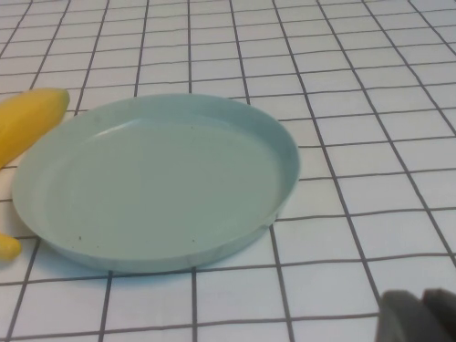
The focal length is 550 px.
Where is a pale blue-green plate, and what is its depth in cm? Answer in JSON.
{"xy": [156, 182], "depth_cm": 37.2}
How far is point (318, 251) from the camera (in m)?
0.323
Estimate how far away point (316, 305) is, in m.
0.292
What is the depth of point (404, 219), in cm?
34.3
